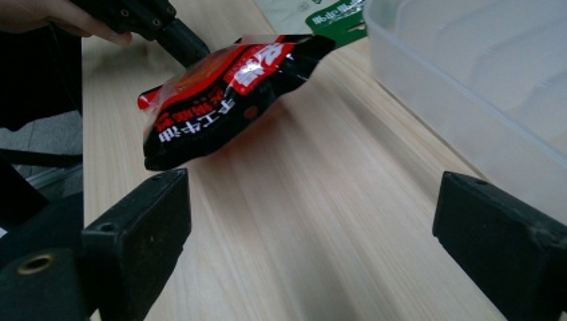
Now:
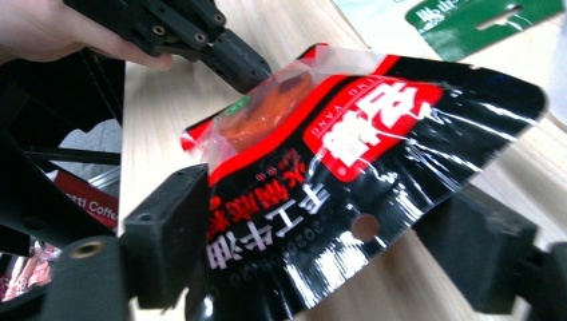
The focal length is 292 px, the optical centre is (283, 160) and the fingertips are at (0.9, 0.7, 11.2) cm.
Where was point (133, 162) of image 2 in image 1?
[93, 120]
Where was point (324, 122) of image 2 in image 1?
[236, 67]
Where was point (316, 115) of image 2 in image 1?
[232, 65]
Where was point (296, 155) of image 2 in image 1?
[218, 88]
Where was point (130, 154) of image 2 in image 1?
[91, 116]
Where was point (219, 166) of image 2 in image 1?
[168, 99]
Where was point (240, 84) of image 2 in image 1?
[185, 60]
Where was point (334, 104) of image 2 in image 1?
[242, 58]
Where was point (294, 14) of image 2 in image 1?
[230, 15]
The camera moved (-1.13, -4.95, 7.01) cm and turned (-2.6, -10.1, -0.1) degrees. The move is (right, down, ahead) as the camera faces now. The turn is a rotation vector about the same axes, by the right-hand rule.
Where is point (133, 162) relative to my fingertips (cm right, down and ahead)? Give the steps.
In image 1: (93, 120)
Lens distortion: small
Without the rotation = (93, 120) rotated by (2.6, 10.1, 0.1) degrees = (158, 110)
Shift in y = 110 − 162 = -52 px
Pixels from centre = 110 − 160 = -50 px
Depth = (focal length × move down − pixels from centre × move ahead) ÷ shift = (292 × (-4.95) − (-50) × 7.01) ÷ (-52) = (-1445.4 − (-350.5)) ÷ (-52) = -1094.9 ÷ (-52) = 21.1 cm
Right of the camera = (x − centre x) × depth ÷ focal length = (133 − 283) × 21.1 ÷ 292 = -10.8 cm
Down from the camera = (y − centre y) × depth ÷ focal length = (162 − 160) × 21.1 ÷ 292 = 0.1 cm
From the fingertips = (right, down, depth) − fingertips = (-10.8, 0.1, 21.1) − (0.9, 0.7, 11.2) = (-11.7, -0.6, 9.9) cm
Between the fingers? no
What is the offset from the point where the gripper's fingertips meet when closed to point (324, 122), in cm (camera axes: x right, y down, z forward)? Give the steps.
In image 1: (236, 67)
Lens distortion: small
Without the rotation = (236, 67) rotated by (2.6, 10.1, 0.1) degrees = (288, 53)
Shift in y = 53 − 122 = -69 px
Pixels from centre = 53 − 160 = -107 px
Depth = (focal length × move down − pixels from centre × move ahead) ÷ shift = (292 × (-4.95) − (-107) × 7.01) ÷ (-69) = (-1445.4 − (-750.07)) ÷ (-69) = -695.33 ÷ (-69) = 10.1 cm
Right of the camera = (x − centre x) × depth ÷ focal length = (324 − 283) × 10.1 ÷ 292 = 1.4 cm
Down from the camera = (y − centre y) × depth ÷ focal length = (122 − 160) × 10.1 ÷ 292 = -1.3 cm
From the fingertips = (right, down, depth) − fingertips = (1.4, -1.3, 10.1) − (0.9, 0.7, 11.2) = (0.5, -2.0, -1.1) cm
Between the fingers? no
